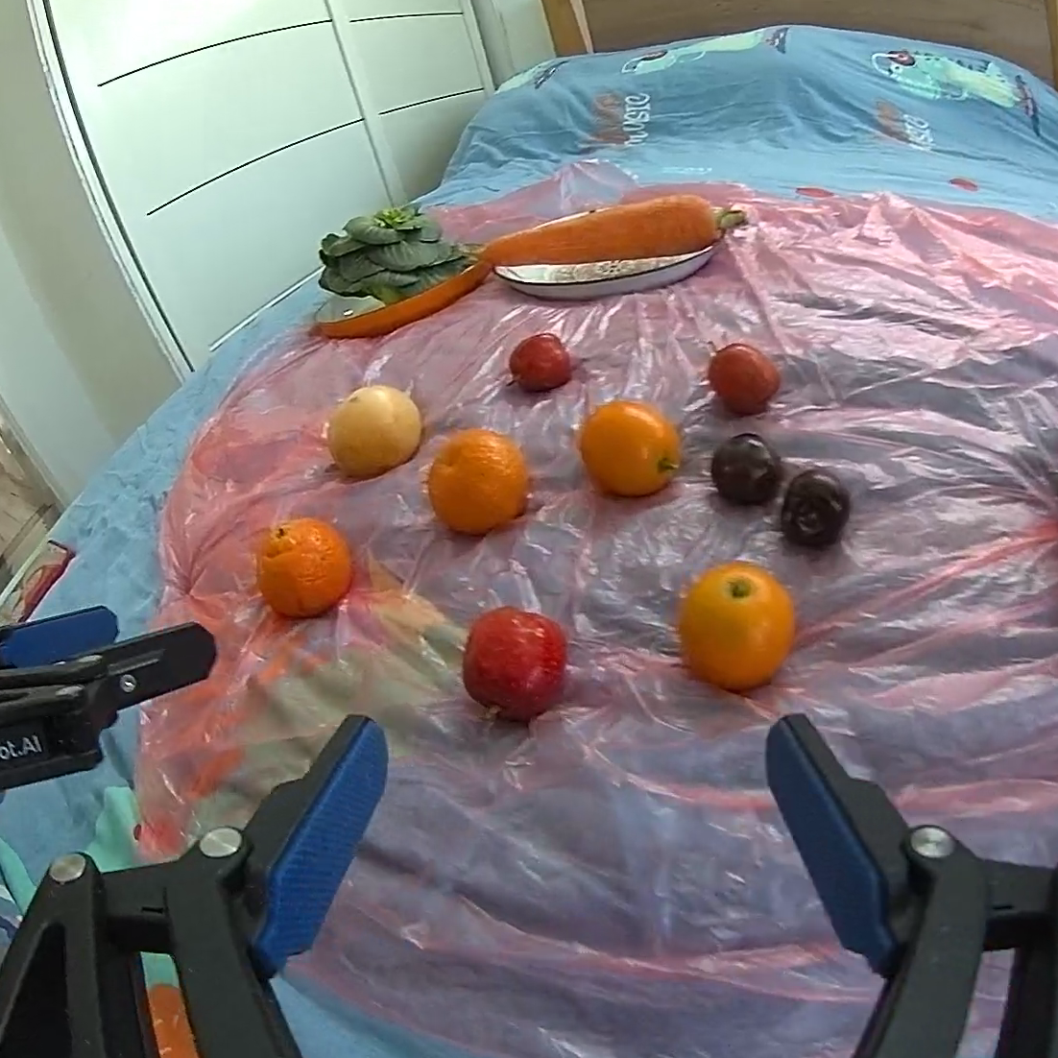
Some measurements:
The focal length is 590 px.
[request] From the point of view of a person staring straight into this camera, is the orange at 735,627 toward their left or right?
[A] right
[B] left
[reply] B
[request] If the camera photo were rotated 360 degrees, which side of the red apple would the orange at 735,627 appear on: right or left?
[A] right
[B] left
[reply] A
